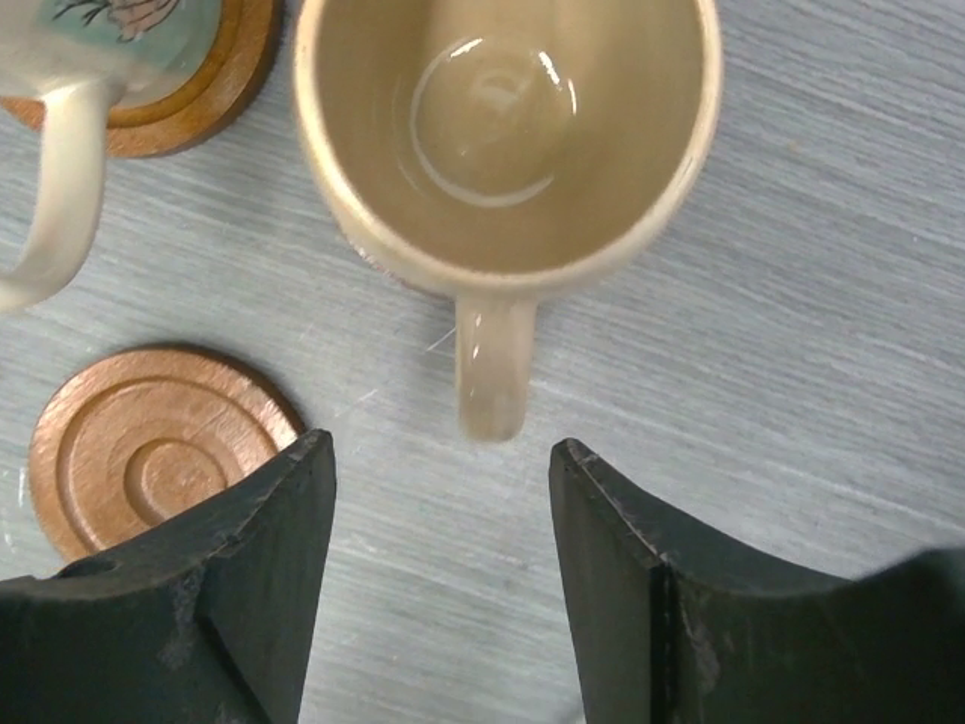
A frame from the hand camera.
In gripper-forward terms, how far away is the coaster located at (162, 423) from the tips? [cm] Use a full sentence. Counting only the direction the gripper points, the coaster located at (162, 423) is ahead of the jaw tips by 6 centimetres.
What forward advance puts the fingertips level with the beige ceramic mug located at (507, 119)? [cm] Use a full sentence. Along the tool axis, the beige ceramic mug located at (507, 119) sits beyond the tool tip by 12 centimetres.
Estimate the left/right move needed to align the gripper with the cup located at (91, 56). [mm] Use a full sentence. The horizontal offset in the image from the tool tip to the cup located at (91, 56) is 84 millimetres to the left.
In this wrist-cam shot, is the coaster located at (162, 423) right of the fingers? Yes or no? no
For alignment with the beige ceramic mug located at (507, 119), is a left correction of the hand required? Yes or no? no
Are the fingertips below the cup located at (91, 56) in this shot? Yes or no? Yes.
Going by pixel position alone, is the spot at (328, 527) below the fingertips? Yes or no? Yes.
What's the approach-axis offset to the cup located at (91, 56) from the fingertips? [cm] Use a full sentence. The remaining forward travel before the fingers are even with the cup located at (91, 56) is 8 centimetres.
